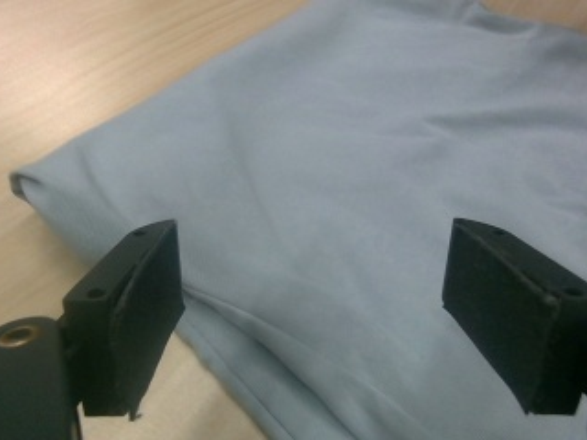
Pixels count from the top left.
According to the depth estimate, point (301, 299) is 17.0 centimetres from the camera.
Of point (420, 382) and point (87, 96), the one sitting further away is point (87, 96).
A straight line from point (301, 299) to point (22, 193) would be 13.0 centimetres long.
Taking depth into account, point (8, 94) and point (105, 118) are 6.3 centimetres apart.
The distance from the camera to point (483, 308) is 8.8 centimetres.
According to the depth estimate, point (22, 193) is 16.8 centimetres from the camera.
